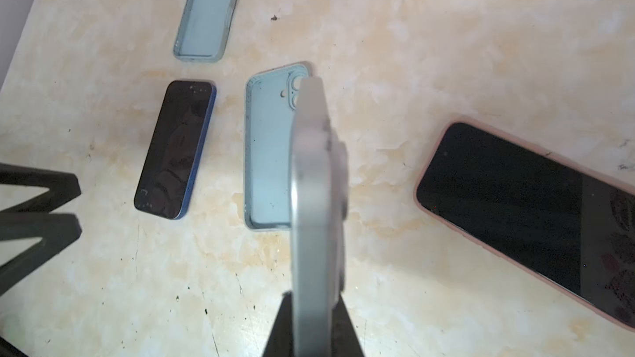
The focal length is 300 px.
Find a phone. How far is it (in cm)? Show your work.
Position in the image: (609, 243)
Opposite edges: (530, 270), (581, 167)
Apparent size = √((581 - 530)² + (270 - 167)²) = 115 px
Real size ≈ 7.3 cm
Depth = focal length × real size / apparent size = 300 × 7.3 / 115 = 19.0 cm
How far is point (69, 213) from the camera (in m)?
0.16
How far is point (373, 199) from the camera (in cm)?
25.1
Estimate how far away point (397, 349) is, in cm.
21.9
